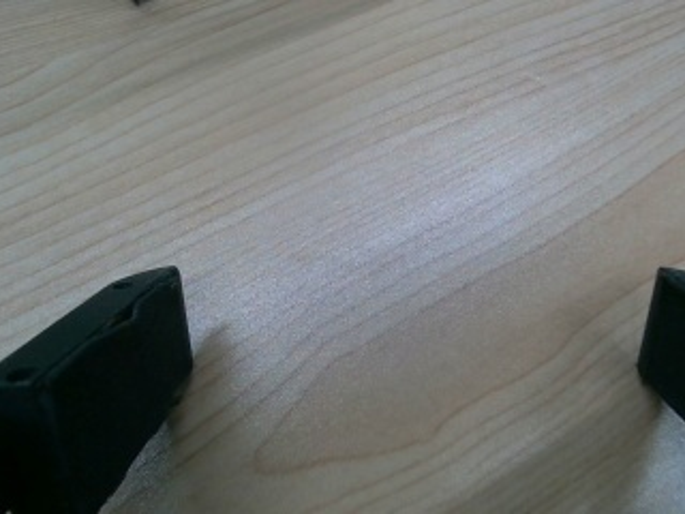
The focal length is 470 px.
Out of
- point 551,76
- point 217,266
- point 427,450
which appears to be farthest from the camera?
point 551,76

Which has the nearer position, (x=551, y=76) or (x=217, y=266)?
(x=217, y=266)

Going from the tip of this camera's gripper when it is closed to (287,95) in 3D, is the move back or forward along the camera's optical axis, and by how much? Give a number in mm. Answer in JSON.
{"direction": "forward", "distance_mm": 19}

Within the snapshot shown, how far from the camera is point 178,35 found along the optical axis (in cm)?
14.5

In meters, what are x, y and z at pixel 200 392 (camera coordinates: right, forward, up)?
(-0.029, 0.096, -0.028)

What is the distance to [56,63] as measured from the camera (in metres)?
0.141

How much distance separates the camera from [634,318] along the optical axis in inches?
3.88

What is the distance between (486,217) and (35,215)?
11.0 cm

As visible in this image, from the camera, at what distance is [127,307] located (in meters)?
0.071

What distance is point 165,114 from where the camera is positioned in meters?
0.130

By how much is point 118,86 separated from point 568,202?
12.7cm

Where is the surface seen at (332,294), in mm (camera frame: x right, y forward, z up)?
(-2, 105, -8)

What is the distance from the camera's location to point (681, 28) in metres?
0.139

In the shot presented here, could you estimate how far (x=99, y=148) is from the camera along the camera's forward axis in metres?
0.126

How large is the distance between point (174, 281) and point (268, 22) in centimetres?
10.0

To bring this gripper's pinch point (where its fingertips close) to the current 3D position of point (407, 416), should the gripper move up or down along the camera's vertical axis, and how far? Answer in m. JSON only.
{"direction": "down", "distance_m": 0.024}

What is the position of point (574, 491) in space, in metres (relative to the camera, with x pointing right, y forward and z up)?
(0.044, 0.084, -0.044)

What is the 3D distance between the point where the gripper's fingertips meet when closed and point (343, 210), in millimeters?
25

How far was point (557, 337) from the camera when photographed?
0.098m

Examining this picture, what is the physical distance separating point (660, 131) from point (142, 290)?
0.133 m

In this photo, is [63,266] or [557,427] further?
[63,266]

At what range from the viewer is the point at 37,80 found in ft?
0.453

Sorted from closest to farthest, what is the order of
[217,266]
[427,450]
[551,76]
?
1. [427,450]
2. [217,266]
3. [551,76]

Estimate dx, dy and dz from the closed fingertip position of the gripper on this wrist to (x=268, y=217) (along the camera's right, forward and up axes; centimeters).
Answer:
(-3.4, 0.2, 1.7)

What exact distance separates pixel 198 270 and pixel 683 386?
98 mm

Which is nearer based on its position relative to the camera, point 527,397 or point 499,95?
point 527,397
